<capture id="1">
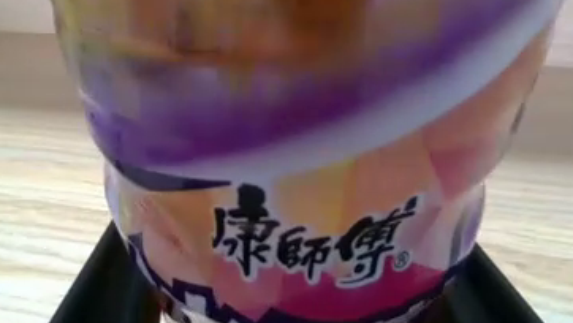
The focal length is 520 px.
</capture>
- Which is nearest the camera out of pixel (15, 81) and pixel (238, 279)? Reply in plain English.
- Pixel (238, 279).
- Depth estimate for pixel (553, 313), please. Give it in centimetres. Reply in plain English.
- Looks like 23.0 centimeters.
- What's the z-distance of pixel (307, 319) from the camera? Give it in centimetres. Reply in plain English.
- It's 7.3 centimeters away.
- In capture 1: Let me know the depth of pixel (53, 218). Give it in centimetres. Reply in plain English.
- I'd estimate 26.2 centimeters.
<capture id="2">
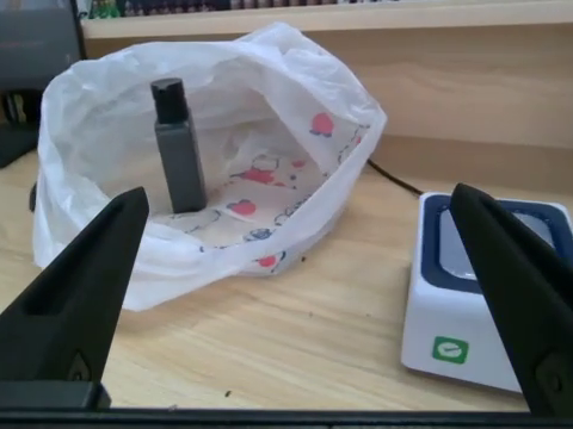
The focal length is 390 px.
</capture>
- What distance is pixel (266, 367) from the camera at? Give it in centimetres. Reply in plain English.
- That's 25.4 centimeters.
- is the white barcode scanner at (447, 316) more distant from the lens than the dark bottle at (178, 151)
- No
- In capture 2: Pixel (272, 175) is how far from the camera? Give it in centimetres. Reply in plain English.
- Around 48.4 centimeters.
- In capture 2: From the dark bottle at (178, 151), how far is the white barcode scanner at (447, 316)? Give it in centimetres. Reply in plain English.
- The distance is about 28.0 centimeters.
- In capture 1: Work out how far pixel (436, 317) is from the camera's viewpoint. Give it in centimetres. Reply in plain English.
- 9.2 centimeters, roughly.
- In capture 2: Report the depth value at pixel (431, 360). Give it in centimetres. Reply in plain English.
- The depth is 23.2 centimeters.
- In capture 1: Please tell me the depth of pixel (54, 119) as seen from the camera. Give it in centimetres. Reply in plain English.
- 34.1 centimeters, roughly.
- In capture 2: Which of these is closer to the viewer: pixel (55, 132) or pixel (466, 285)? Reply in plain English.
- Pixel (466, 285), by the look of it.
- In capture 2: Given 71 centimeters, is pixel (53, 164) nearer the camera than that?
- Yes
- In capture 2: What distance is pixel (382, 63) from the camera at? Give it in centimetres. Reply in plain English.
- Around 53.3 centimeters.
